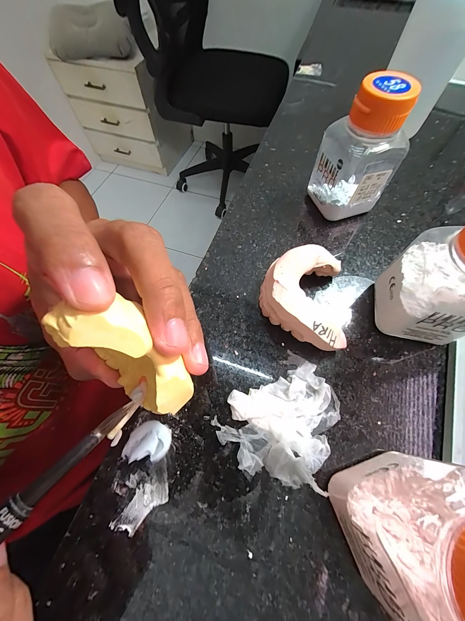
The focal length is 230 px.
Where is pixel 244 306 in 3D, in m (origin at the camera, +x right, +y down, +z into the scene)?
(0.008, -0.002, 0.148)

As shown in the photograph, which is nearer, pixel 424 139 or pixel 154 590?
pixel 154 590

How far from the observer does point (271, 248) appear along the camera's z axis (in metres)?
0.166

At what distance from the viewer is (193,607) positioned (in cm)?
9.2

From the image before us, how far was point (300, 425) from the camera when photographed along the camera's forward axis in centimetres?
11.8

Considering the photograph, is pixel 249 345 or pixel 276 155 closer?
pixel 249 345

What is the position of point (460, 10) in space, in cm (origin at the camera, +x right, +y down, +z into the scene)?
(13.6, -17.8, 13.8)

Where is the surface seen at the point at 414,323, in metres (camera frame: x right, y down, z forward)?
(0.092, 0.007, 0.117)

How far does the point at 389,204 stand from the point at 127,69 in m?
1.420

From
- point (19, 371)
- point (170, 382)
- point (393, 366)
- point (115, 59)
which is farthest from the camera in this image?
point (115, 59)

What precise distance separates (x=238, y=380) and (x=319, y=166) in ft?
0.504

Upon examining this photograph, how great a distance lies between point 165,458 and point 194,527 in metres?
0.030

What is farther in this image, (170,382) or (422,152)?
(422,152)

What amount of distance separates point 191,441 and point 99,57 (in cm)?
156.6

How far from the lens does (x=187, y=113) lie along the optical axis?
883mm

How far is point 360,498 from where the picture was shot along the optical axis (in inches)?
3.43

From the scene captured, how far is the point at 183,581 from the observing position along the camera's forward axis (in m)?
0.095

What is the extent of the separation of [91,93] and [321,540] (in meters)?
1.712

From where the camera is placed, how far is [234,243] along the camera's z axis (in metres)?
0.170

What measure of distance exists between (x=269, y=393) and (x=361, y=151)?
146mm

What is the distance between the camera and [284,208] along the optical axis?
184 mm

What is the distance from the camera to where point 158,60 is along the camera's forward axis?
80.5 centimetres

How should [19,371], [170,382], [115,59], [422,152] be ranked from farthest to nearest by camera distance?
[115,59]
[422,152]
[19,371]
[170,382]
